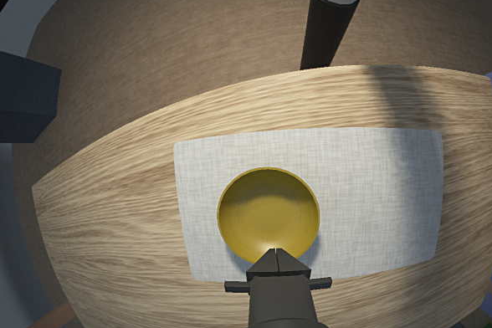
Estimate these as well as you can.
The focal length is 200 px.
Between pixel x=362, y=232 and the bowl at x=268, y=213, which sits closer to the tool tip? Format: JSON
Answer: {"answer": "bowl at x=268, y=213"}
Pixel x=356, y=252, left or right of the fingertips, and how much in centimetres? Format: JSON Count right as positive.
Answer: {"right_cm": 13.7}
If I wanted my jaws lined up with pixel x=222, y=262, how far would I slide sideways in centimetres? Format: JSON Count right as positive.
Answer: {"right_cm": -8.1}
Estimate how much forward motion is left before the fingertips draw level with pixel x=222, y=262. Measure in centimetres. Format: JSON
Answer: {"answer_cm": 9.2}
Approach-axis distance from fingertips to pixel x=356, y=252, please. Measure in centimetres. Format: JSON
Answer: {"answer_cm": 7.5}
